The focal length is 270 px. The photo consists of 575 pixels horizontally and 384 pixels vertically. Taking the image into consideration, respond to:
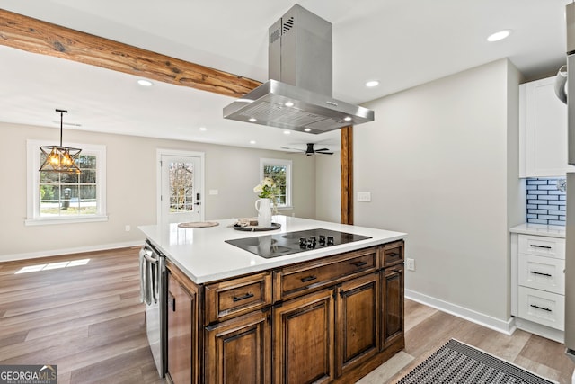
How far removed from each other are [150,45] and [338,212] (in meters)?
6.56

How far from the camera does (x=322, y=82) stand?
1925 mm

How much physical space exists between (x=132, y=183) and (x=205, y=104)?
315cm

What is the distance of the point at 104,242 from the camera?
5504 millimetres

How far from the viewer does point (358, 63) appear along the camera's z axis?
2543 mm

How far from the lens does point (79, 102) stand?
3.54m

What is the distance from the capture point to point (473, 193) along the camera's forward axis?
260 cm

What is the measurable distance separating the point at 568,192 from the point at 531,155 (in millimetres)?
2238

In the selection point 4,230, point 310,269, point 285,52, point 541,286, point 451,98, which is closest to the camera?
point 310,269

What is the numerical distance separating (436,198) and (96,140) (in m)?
5.95

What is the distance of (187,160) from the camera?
6.42m

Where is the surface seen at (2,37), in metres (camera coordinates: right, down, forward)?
(-1.88, -1.02, 1.81)

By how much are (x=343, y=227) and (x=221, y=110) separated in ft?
8.41

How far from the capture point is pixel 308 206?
8.70 meters

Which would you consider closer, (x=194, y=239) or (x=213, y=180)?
(x=194, y=239)

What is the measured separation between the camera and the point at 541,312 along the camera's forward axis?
2324 mm

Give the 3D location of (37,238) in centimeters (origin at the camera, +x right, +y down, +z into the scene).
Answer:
(-449, 84, 491)

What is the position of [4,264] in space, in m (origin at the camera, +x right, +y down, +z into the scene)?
(-4.59, 1.18, 4.44)

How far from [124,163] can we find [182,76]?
4.00 metres

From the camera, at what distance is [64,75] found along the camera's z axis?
2.74 m

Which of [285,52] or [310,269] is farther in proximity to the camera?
[285,52]

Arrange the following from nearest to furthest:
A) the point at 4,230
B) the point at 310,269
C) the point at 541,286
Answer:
1. the point at 310,269
2. the point at 541,286
3. the point at 4,230
